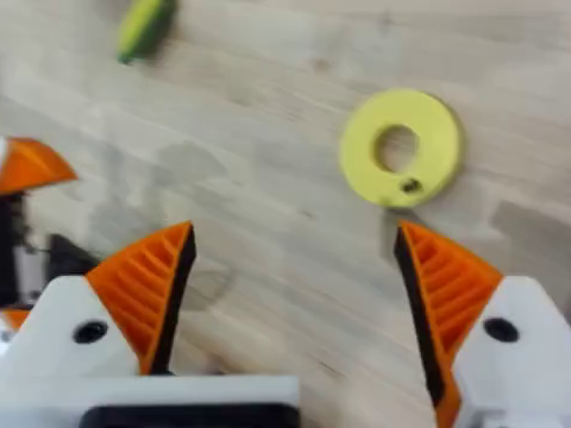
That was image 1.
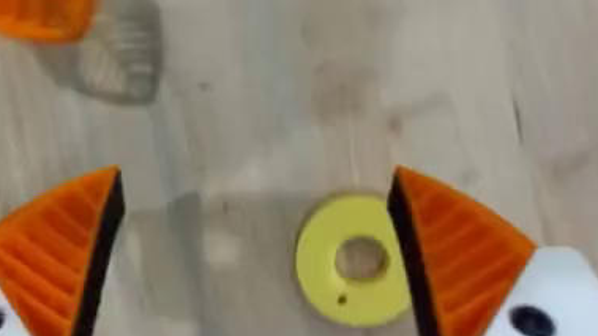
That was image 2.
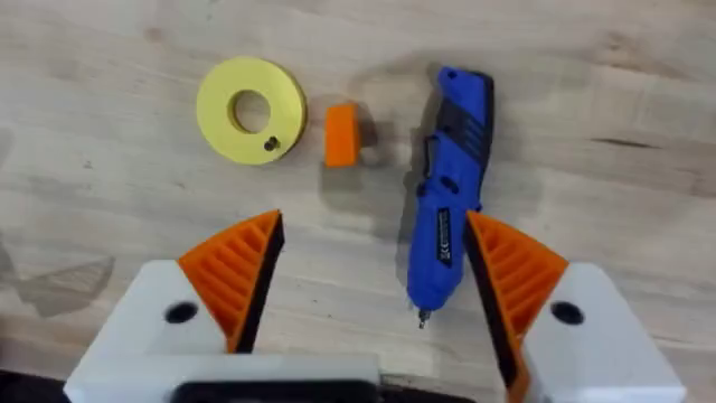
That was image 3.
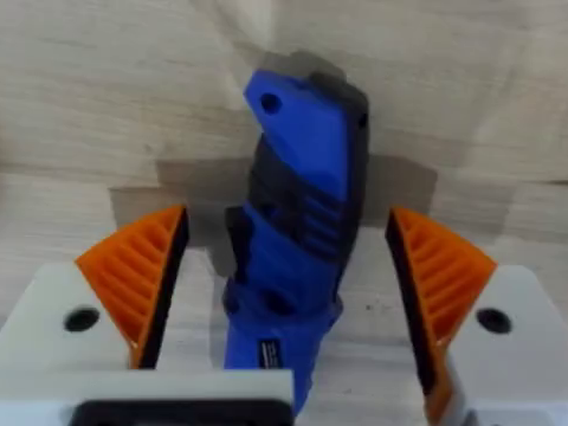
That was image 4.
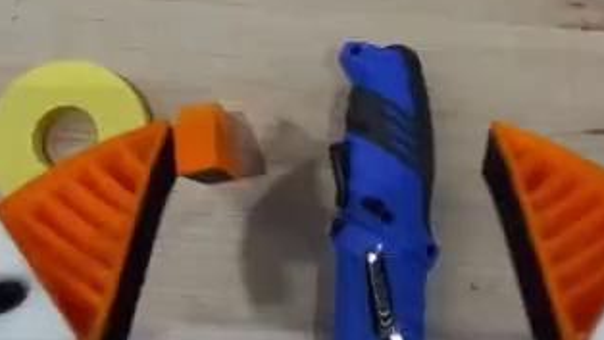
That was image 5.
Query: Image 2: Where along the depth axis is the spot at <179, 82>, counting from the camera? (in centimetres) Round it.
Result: 39 centimetres.
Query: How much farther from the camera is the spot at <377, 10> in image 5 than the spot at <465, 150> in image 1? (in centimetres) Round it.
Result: 9 centimetres.
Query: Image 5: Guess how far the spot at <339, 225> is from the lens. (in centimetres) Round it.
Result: 37 centimetres.
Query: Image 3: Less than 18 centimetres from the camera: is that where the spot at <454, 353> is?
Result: No.
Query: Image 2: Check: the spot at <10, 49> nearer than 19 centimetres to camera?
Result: No.
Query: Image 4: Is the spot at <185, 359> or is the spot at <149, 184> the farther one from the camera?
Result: The spot at <185, 359>.
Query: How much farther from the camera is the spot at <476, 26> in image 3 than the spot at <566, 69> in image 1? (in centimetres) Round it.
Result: 6 centimetres.
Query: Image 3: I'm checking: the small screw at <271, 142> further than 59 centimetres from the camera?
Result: No.
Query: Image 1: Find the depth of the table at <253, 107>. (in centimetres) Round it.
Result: 41 centimetres.
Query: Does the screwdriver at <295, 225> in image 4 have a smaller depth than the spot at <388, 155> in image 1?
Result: Yes.
